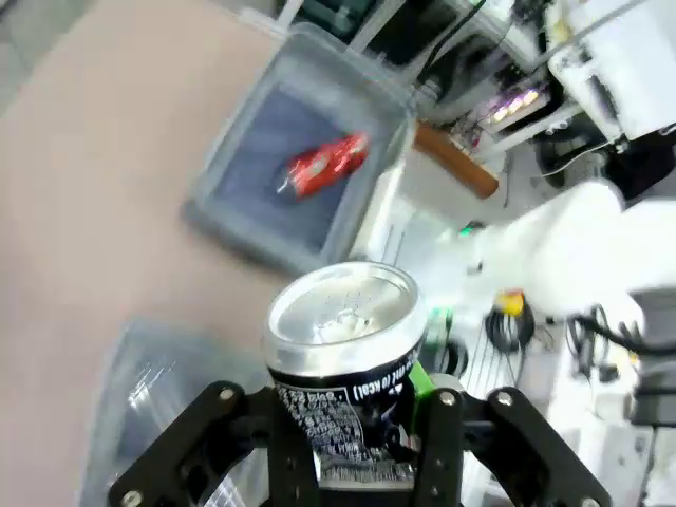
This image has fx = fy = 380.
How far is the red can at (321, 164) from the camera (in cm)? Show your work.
Physical span ≈ 5.8 cm
Endpoints: (314, 149), (332, 184)
Apparent span = √((332 - 314)² + (184 - 149)²) = 39 px
Depth = focal length · physical span / apparent span = 380 · 5.8 / 39 = 56.5 cm
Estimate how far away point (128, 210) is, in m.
0.442
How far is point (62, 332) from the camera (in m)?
0.365
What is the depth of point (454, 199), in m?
1.720
